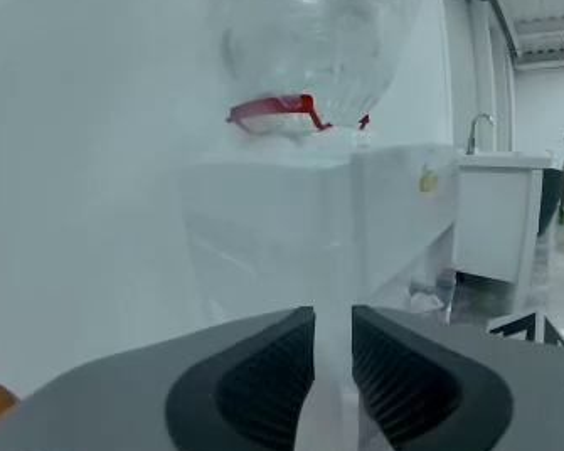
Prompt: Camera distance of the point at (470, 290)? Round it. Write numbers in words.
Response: One hundred thirty-eight centimetres.

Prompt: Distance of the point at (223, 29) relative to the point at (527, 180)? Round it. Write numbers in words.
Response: One hundred twenty-seven centimetres.

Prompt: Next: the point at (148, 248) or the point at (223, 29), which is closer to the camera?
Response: The point at (223, 29).

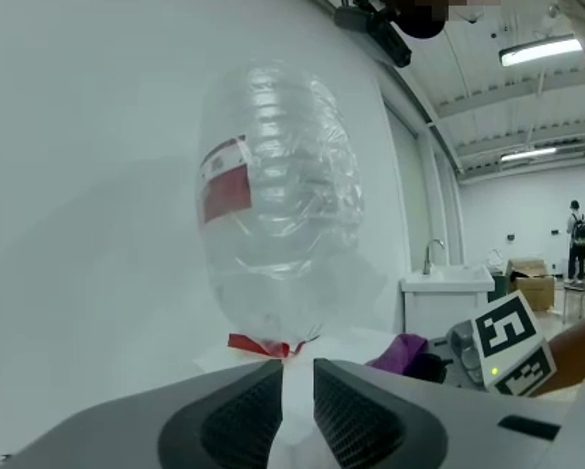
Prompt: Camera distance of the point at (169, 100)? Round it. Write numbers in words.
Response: Forty-seven centimetres.

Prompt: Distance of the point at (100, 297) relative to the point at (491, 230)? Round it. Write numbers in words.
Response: Six hundred fifty-five centimetres.

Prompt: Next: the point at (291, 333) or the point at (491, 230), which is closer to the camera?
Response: The point at (291, 333).

